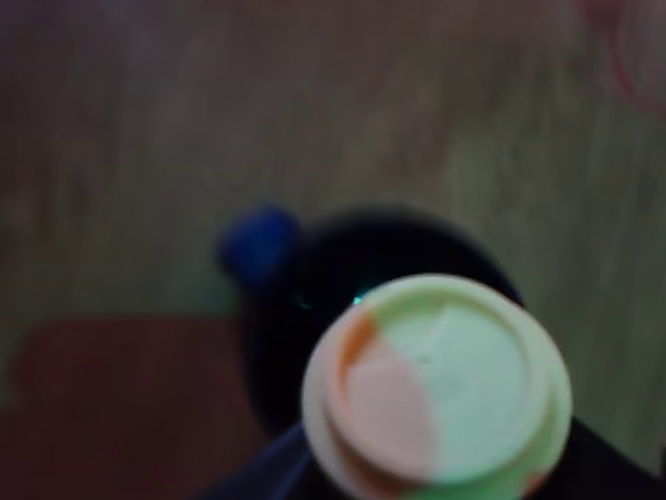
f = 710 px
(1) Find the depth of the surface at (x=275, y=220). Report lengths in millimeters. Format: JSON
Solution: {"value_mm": 279}
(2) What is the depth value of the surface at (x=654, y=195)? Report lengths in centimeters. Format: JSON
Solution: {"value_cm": 32.7}
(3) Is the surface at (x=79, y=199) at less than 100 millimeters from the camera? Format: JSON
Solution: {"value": false}
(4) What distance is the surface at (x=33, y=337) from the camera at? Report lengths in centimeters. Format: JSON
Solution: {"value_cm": 29.0}
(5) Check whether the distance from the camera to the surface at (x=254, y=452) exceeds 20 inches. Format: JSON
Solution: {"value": false}
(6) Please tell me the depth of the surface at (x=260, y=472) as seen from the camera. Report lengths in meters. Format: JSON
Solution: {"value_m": 0.095}
